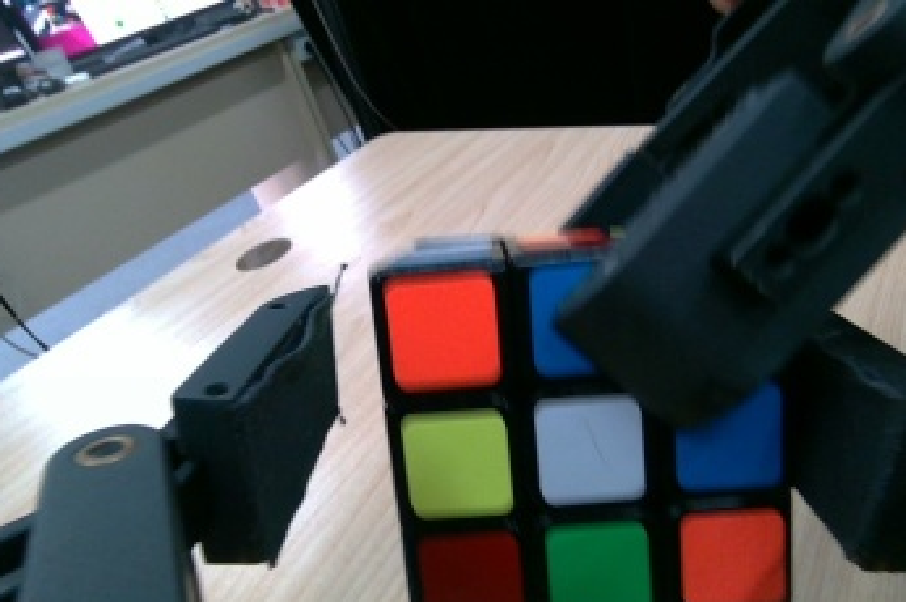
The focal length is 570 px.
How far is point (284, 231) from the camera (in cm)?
50.1
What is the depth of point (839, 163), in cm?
6.4
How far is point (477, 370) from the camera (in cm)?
7.4
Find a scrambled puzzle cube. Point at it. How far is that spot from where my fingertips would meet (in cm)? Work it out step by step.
Where the fingertips would meet: at (526, 324), depth: about 11.2 cm
Scrambled puzzle cube: at (585, 514), depth: about 7.7 cm
Ahead = object depth - fingertip depth = 7.7 - 11.2 = -3.5 cm
Right of the fingertips: about 0.5 cm
Down from the fingertips: about 2.5 cm
Total distance = sqrt(ahead^2 + right^2 + down^2) = sqrt((-3.5)^2 + 0.5^2 + 2.5^2) = 4.3 cm
